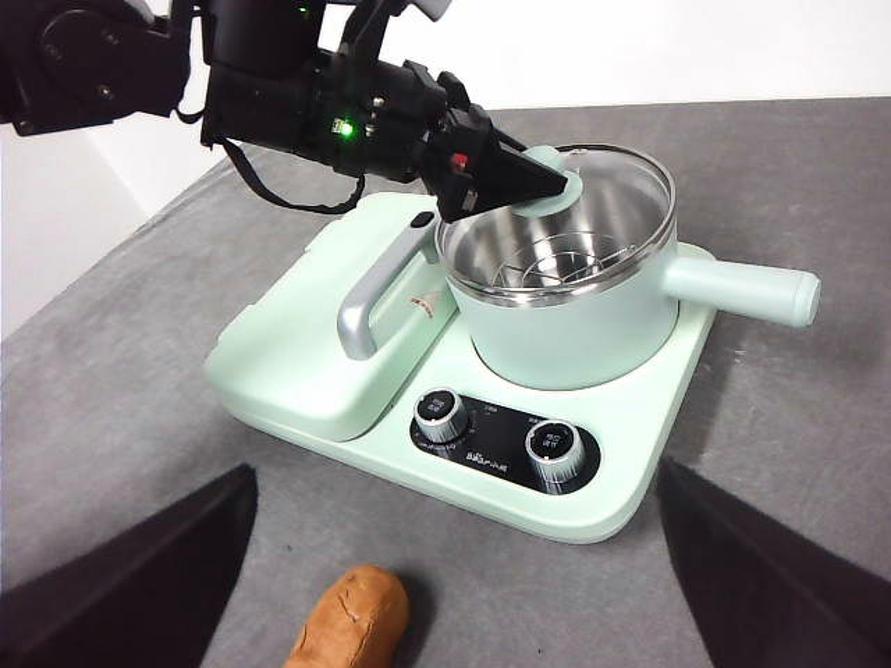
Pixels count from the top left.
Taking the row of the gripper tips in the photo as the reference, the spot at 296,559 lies below it.
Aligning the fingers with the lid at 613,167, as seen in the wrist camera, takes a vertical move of 2.2 cm up.
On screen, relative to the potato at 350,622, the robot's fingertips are higher.
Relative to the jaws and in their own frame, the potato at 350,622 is 6.1 cm to the left, 21.2 cm down and 17.0 cm forward.
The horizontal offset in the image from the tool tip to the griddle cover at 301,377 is 11.4 cm to the left.
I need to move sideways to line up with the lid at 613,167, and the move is 10.5 cm to the right.
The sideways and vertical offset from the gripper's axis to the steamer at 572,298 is 6.7 cm to the right and 4.2 cm down.
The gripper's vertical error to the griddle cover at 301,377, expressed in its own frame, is 12.6 cm down.
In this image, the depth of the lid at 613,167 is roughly 42.3 cm.
